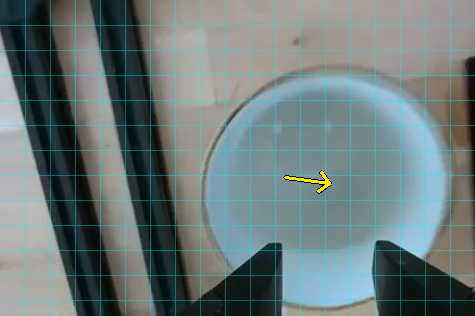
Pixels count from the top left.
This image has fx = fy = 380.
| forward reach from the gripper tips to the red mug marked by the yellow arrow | 0.133 m |
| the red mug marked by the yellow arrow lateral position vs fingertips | 0.018 m right |
